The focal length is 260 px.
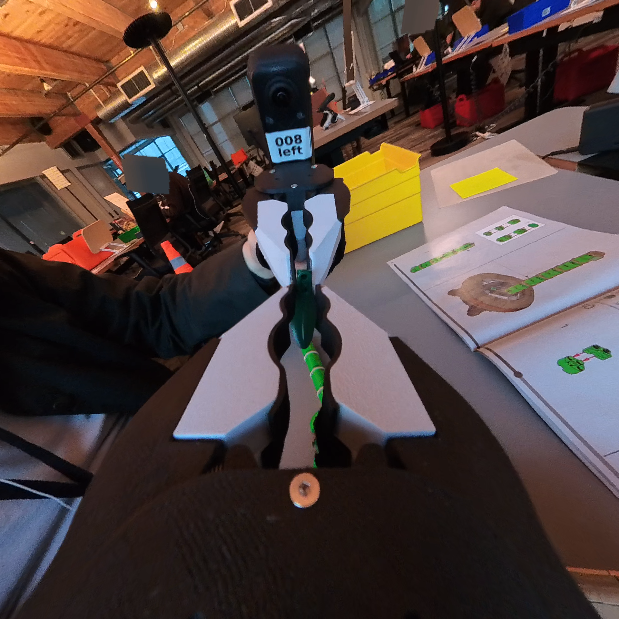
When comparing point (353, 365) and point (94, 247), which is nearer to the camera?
point (353, 365)

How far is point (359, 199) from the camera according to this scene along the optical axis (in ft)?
1.303

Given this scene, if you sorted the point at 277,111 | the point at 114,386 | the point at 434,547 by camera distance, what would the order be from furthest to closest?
the point at 114,386 → the point at 277,111 → the point at 434,547

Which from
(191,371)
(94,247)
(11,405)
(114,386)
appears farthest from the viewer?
(94,247)

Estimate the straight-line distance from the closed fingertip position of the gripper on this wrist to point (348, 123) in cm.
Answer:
160.2

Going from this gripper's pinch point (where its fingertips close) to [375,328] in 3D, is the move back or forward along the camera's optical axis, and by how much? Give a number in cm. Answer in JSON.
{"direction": "back", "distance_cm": 5.3}

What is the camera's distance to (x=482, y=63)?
2348 millimetres

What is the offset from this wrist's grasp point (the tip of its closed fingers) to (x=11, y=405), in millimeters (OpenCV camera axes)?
(-310, 113, 118)

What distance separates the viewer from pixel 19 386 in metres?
0.277

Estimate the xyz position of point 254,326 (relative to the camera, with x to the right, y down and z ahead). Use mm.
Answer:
(-21, 7, 101)

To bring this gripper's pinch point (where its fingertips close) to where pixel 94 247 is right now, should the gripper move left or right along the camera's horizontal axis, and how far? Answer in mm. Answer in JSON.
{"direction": "left", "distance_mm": 2032}

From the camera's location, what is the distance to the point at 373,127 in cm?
154.1

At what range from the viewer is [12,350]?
28.2 cm

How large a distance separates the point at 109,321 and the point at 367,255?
1.313 feet

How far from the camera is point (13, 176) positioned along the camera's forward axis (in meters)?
4.658

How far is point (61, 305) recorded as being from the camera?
1.115ft

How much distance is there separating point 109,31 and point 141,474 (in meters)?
6.353

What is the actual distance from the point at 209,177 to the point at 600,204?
190.50 inches

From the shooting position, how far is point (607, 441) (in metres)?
0.148

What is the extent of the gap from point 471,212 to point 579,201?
113mm

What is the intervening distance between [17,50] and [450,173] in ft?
20.162

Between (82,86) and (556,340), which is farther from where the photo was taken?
(82,86)

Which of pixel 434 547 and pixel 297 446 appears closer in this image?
pixel 434 547

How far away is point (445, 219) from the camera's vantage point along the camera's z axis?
0.408 m

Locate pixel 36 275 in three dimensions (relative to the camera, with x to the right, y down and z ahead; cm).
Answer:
(-34.8, -4.4, 33.1)

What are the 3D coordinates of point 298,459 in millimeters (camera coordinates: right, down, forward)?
(-9, 127, 220)

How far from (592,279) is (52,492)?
0.532m
